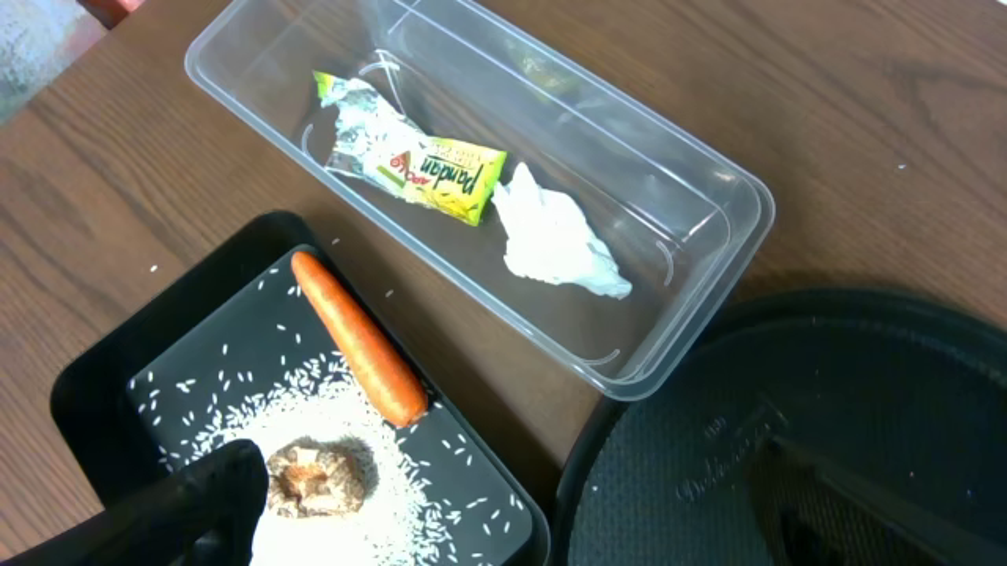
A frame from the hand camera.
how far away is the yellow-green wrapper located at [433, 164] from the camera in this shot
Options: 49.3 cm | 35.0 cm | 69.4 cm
35.0 cm
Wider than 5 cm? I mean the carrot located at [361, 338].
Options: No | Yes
No
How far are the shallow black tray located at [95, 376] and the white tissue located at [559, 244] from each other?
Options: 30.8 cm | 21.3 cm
30.8 cm
